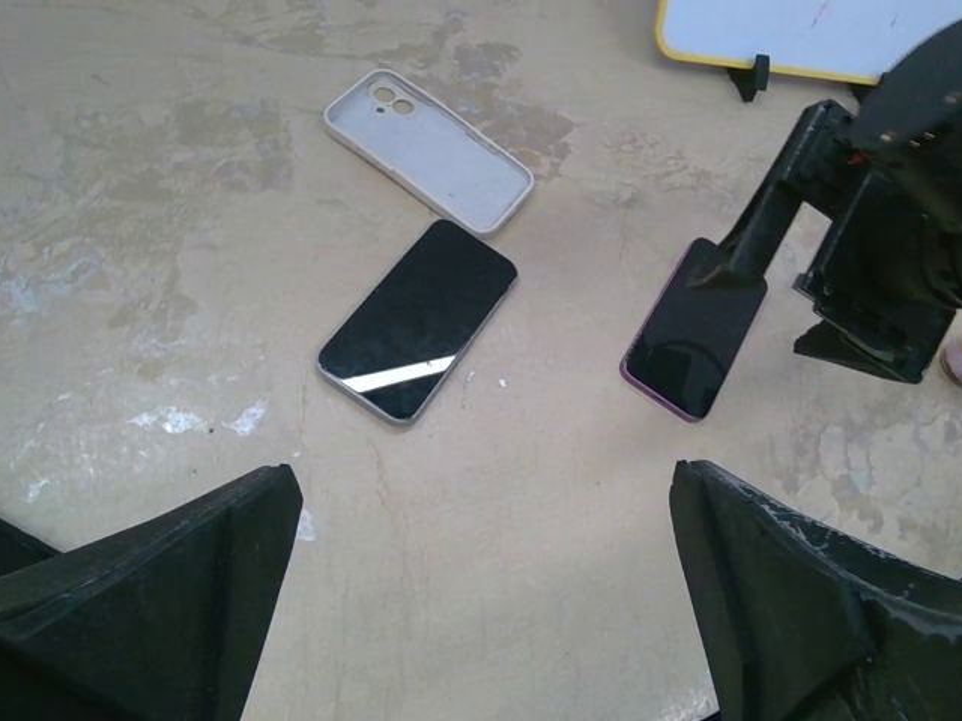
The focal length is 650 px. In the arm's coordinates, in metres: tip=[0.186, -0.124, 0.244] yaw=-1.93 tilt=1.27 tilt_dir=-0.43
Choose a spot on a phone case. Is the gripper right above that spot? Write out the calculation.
Phone case: pixel (390, 120)
Where the gripper would land: (398, 586)
Offset right in the image ~ -0.035 m
Offset up in the image ~ 0.329 m
Image right, in the arm's axes = (cos(yaw), sin(yaw)) = (cos(-1.93), sin(-1.93)) = (-0.352, -0.936)
Image up, in the arm's axes = (-sin(yaw), cos(yaw)) = (0.936, -0.352)
Move = offset right * image right + offset up * image up = -0.035 * (-0.352, -0.936) + 0.329 * (0.936, -0.352) = (0.320, -0.083) m
Goal = tip + move = (0.186, -0.124) + (0.320, -0.083) = (0.506, -0.207) m
Length of the move = sqrt(0.320**2 + (-0.083)**2) = 0.331 m
Lined up (within 0.02 m)? 0.331 >= 0.02, so no
